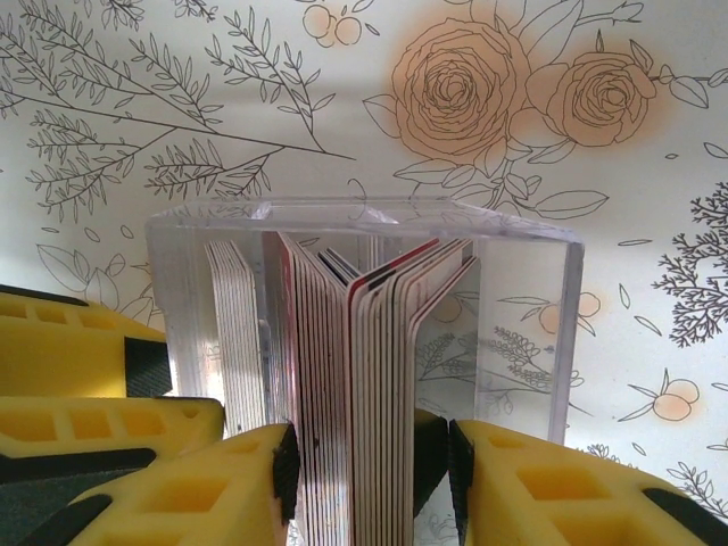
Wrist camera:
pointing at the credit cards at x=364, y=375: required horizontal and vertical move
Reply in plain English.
Jog 0.2 cm to the left and 1.7 cm up.
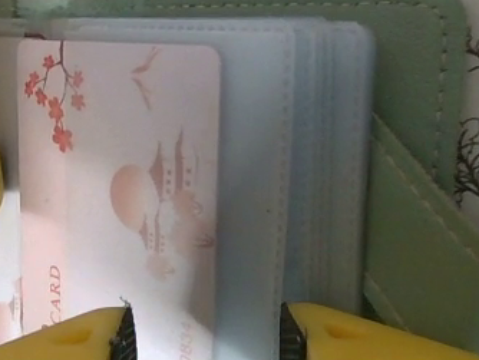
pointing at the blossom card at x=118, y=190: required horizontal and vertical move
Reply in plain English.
Jog 1.7 cm to the left and 1.3 cm up.
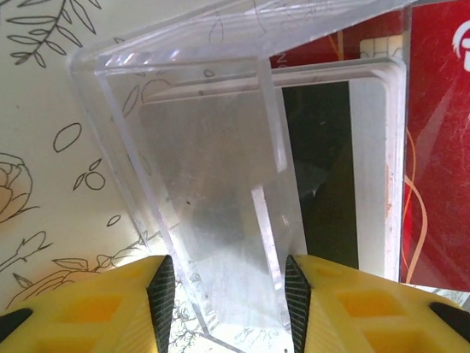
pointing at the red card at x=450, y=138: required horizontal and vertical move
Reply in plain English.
Jog 5.4 cm to the right and 3.8 cm up.
